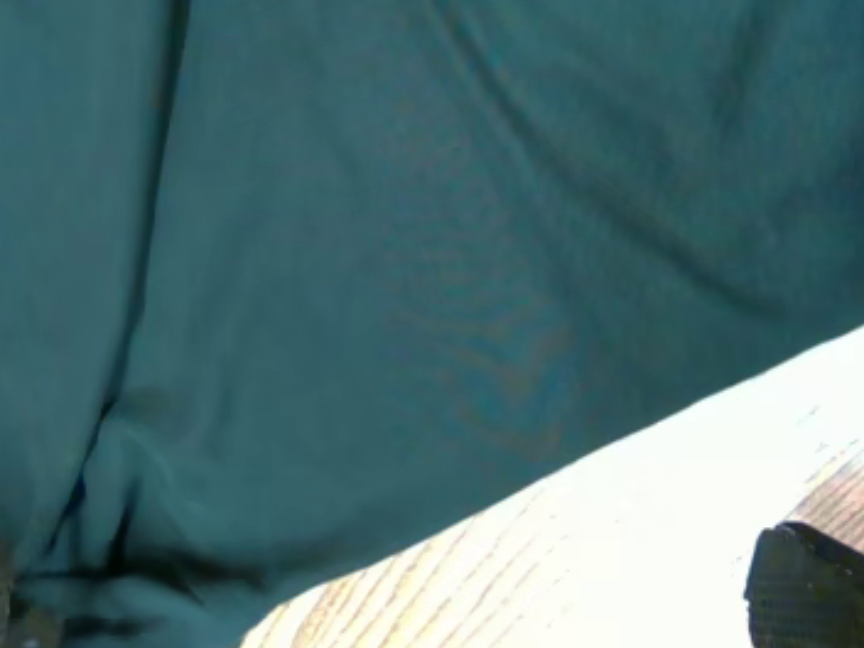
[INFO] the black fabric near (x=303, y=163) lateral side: left
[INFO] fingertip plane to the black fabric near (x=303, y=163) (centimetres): 22.0
